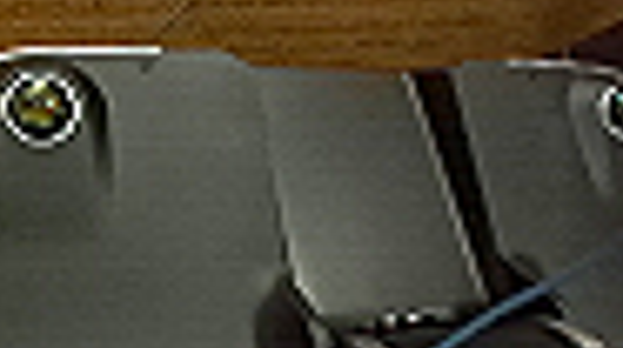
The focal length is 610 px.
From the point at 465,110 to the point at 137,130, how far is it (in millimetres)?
297

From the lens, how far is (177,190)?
44.3 cm

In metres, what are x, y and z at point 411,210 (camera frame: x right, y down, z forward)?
(0.086, 0.033, 0.551)

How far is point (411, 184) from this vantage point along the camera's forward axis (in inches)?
22.14

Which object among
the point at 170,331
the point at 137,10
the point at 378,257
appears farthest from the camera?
the point at 137,10

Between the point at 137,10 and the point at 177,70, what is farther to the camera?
the point at 137,10

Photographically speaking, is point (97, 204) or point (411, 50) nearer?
point (97, 204)

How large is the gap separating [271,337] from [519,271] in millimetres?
233

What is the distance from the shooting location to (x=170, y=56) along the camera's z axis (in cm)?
47.7

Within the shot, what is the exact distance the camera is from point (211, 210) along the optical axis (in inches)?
17.59

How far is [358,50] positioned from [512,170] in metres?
0.367

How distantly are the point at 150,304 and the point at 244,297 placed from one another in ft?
0.220

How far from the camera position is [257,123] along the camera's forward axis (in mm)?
485

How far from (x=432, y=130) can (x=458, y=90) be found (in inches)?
1.69

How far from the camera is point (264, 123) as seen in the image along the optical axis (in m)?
0.487

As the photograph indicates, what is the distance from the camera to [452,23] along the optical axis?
3.108ft

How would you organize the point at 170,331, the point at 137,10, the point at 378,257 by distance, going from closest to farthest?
the point at 170,331 < the point at 378,257 < the point at 137,10

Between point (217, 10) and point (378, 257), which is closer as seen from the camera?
point (378, 257)

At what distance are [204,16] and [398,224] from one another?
417 mm

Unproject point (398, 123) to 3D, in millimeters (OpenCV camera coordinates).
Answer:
(78, -46, 584)

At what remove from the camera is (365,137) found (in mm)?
563

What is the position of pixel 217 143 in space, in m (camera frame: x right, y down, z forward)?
(-0.073, -0.023, 0.468)

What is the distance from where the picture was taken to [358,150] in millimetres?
553
